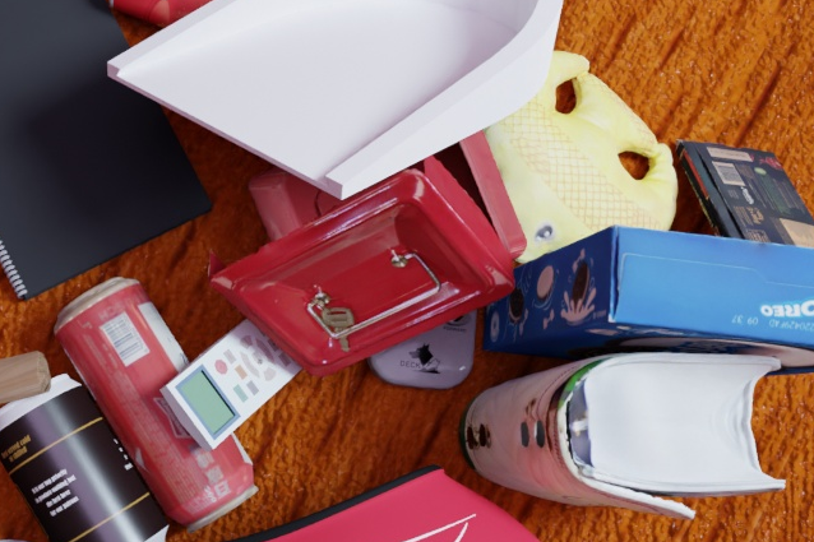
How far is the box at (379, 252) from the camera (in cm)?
75.7
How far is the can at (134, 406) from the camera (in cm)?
77.7
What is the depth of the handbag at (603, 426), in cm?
73.5
